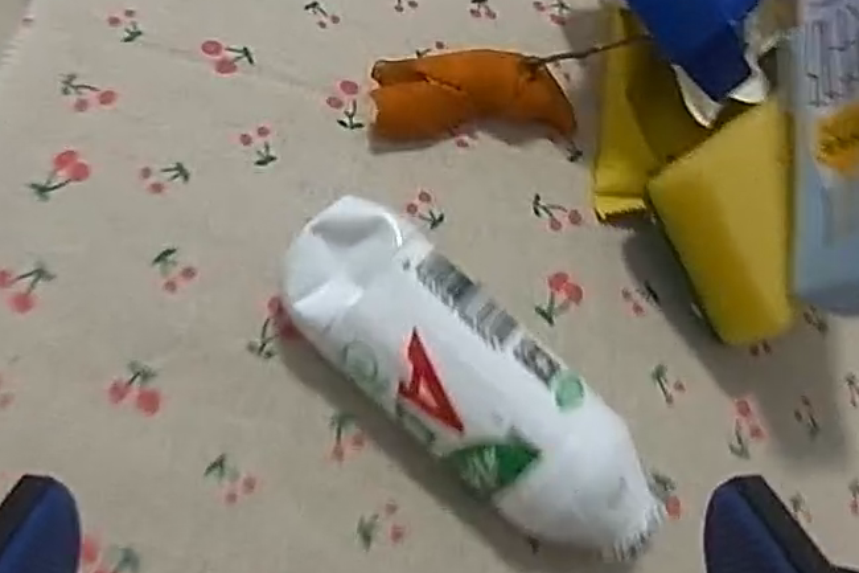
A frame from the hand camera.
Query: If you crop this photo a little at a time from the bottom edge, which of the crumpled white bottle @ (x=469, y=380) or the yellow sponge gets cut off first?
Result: the crumpled white bottle
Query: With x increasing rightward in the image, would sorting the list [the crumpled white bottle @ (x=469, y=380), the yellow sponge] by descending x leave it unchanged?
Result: no
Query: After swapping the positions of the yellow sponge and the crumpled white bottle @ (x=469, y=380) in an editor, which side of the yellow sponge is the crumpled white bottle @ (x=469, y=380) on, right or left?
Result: right
